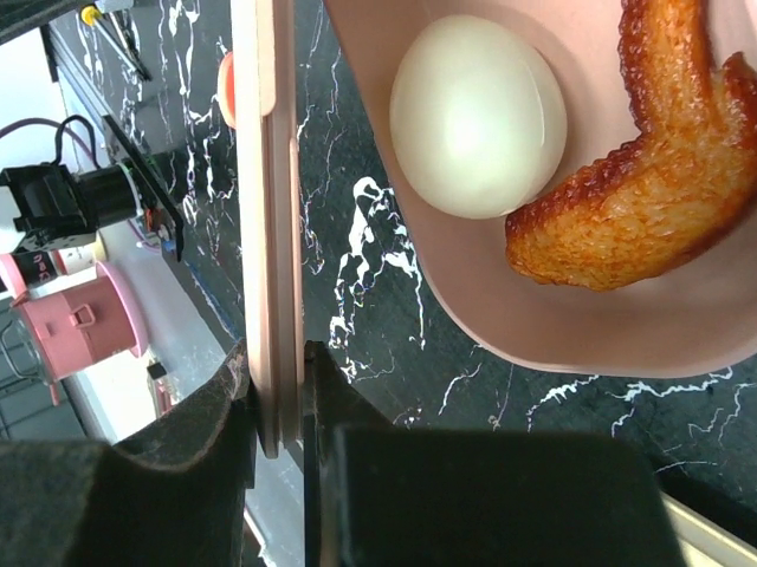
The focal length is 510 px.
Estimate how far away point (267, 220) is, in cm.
9.6
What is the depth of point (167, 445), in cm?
7.1
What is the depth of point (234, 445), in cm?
8.0
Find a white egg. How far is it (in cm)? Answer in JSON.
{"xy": [478, 117], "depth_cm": 13.2}
